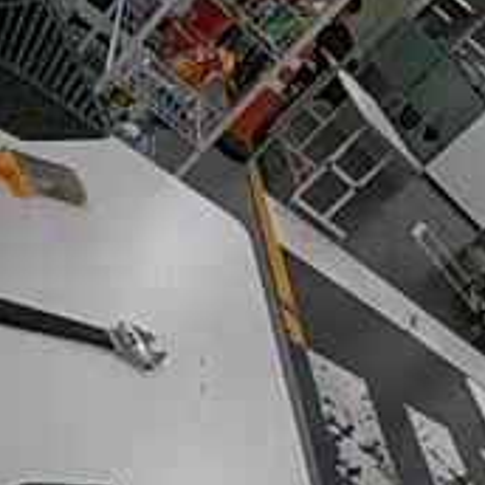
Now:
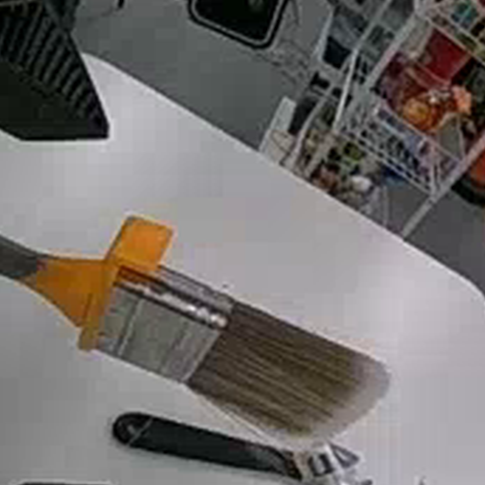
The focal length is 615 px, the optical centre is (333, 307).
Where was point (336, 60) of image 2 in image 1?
[100, 3]
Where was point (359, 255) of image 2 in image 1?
[143, 189]
